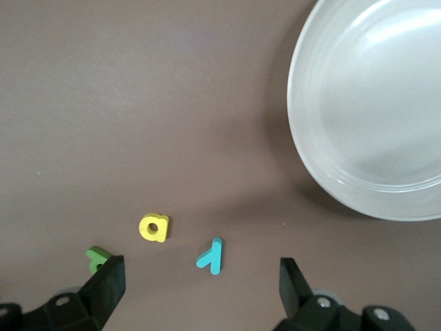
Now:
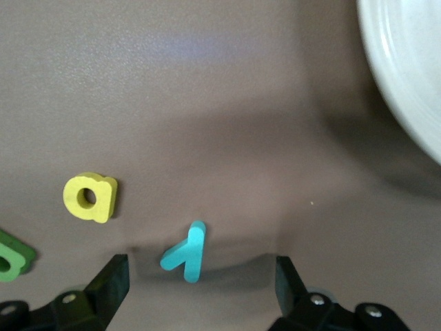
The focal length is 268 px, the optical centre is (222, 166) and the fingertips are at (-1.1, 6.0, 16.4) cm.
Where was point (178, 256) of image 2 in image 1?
[207, 259]
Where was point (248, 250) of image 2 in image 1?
[248, 253]
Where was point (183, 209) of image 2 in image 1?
[208, 232]
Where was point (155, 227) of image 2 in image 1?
[192, 243]
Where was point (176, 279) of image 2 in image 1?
[205, 273]
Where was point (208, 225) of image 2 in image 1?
[223, 239]
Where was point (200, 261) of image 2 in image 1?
[220, 261]
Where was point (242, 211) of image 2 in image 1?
[243, 230]
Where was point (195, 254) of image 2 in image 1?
[216, 257]
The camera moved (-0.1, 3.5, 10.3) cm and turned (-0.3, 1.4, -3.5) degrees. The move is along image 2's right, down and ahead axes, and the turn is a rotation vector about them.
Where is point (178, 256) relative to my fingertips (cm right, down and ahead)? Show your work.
Same point in image 1: (207, 259)
Lens distortion: small
Without the rotation = (207, 259) rotated by (0.3, -1.4, 3.5) degrees = (195, 256)
Shift in x = 195 - 178 = 17 px
Pixels from centre = 195 - 222 = -27 px
Depth = (focal length · move right - pixels from centre · move ahead) / shift = (268 · (-0.1) - (-27) · 10.3) / 17 = (-26.8 - (-278.1)) / 17 = 251.3 / 17 = 14.8 cm
Right of the camera = (x - centre x) · depth / focal length = (178 - 222) · 14.8 / 268 = -2.4 cm
Down from the camera = (y - centre y) · depth / focal length = (256 - 166) · 14.8 / 268 = 5.0 cm
From the fingertips = (right, down, depth) - fingertips = (-2.4, 5.0, 14.8) - (-1.1, 6.0, 16.4) = (-1.3, -1.0, -1.6) cm
Between the fingers? maybe
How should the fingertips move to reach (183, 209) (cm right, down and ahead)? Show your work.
Same point in image 1: (208, 232)
Lens distortion: small
Without the rotation = (208, 232) rotated by (0.3, -1.4, 3.5) degrees = (197, 229)
Shift in y = 229 - 209 = 20 px
Pixels from centre = 229 - 166 = 63 px
Depth = (focal length · move down - pixels from centre · move ahead) / shift = (268 · 3.5 - 63 · 10.3) / 20 = (938 - 648.9) / 20 = 289.1 / 20 = 14.5 cm
Right of the camera = (x - centre x) · depth / focal length = (183 - 222) · 14.5 / 268 = -2.1 cm
Down from the camera = (y - centre y) · depth / focal length = (209 - 166) · 14.5 / 268 = 2.3 cm
From the fingertips = (right, down, depth) - fingertips = (-2.1, 2.3, 14.5) - (-1.1, 6.0, 16.4) = (-1.0, -3.7, -1.9) cm
Between the fingers? no
